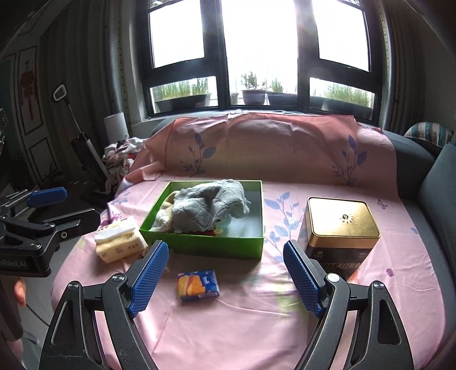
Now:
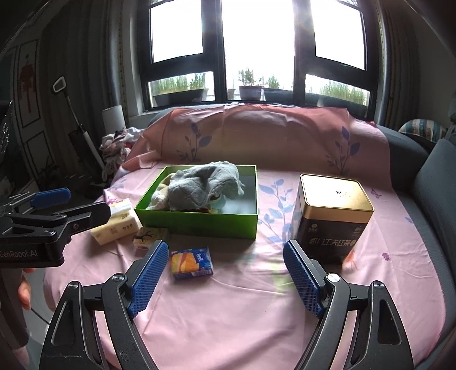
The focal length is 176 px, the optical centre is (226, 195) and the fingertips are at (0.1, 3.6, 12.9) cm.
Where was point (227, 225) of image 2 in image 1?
[232, 247]
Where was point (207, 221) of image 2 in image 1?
[213, 243]
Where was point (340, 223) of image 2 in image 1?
[345, 249]
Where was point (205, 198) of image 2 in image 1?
[210, 221]
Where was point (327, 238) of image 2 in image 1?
[332, 263]
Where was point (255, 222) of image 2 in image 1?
[261, 244]
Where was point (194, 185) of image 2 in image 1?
[199, 207]
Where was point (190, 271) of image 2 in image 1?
[196, 294]
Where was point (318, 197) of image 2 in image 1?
[324, 224]
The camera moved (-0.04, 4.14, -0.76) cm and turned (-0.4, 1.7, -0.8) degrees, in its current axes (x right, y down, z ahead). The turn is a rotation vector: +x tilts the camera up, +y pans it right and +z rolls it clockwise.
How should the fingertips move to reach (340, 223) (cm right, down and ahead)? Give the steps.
Match in image 1: (345, 249)
Lens distortion: too large to triangulate
Estimated depth ≈ 22.7 cm
Right of the camera ≈ 17.5 cm
Down from the camera ≈ 4.3 cm
From the fingertips = (right, down, depth) − fingertips = (17.5, 4.3, 22.7) − (0.1, 3.6, 12.9) = (17.4, 0.7, 9.8) cm
Between the fingers? no
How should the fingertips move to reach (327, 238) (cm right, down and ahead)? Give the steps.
Match in image 1: (332, 263)
Lens distortion: too large to triangulate
Estimated depth ≈ 25.0 cm
Right of the camera ≈ 16.7 cm
Down from the camera ≈ 7.2 cm
From the fingertips = (right, down, depth) − fingertips = (16.7, 7.2, 25.0) − (0.1, 3.6, 12.9) = (16.6, 3.6, 12.1) cm
Between the fingers? no
